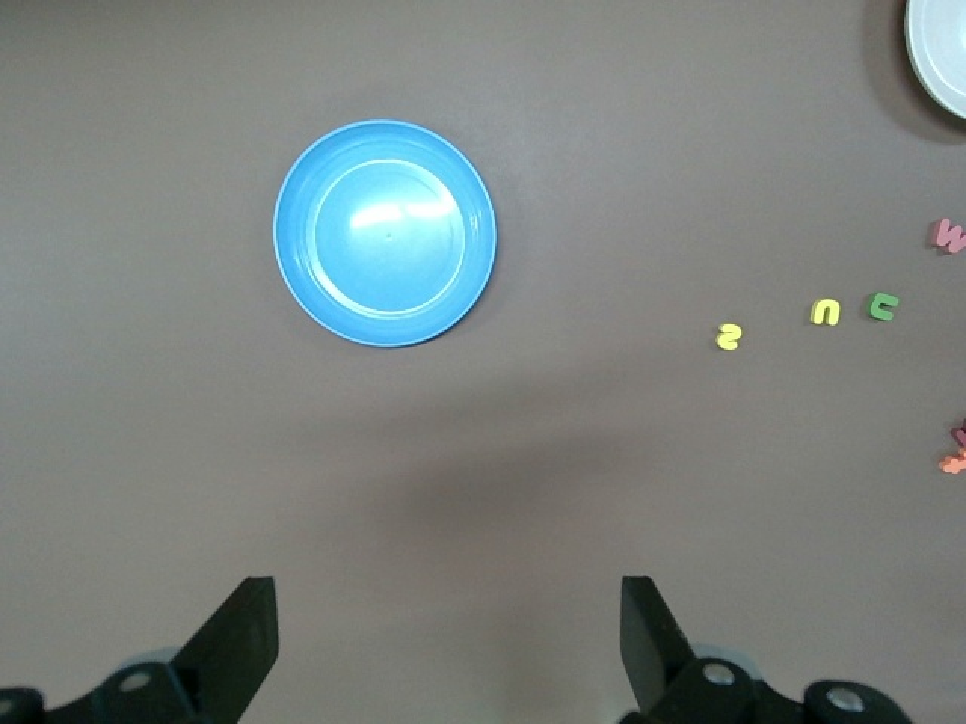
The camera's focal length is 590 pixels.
<question>width check, the blue plate vs 40 centimetres: is it wider</question>
<answer>No</answer>
<question>What's the depth of the blue plate in this frame?</question>
<answer>52.7 centimetres</answer>
